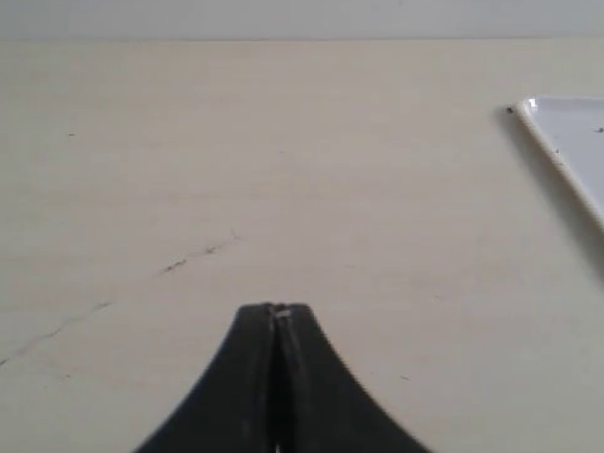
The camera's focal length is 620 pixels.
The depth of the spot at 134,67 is 0.59m.
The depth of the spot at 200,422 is 0.08m.
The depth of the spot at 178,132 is 0.50m.
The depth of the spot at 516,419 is 0.32m.
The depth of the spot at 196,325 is 0.34m.
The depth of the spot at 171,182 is 0.45m.
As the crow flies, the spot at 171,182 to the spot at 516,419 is 0.27m.
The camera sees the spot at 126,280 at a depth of 0.37m.
